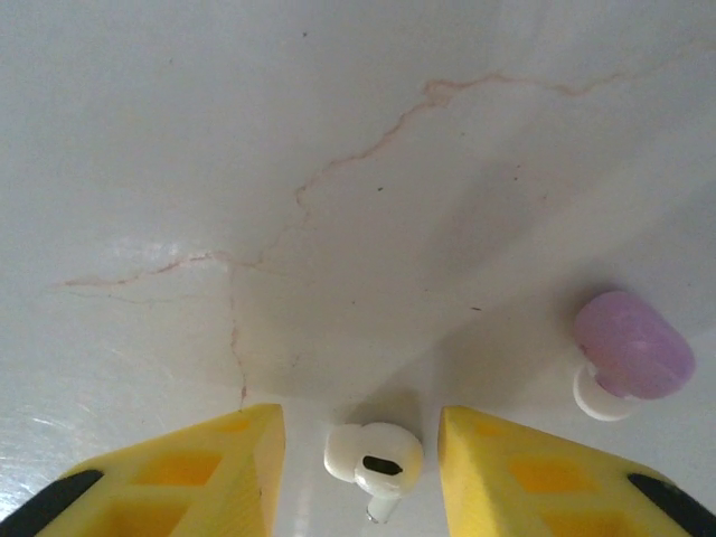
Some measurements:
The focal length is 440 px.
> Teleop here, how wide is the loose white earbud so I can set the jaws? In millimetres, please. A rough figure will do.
21 mm
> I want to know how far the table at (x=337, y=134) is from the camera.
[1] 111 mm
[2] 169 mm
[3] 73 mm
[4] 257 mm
3
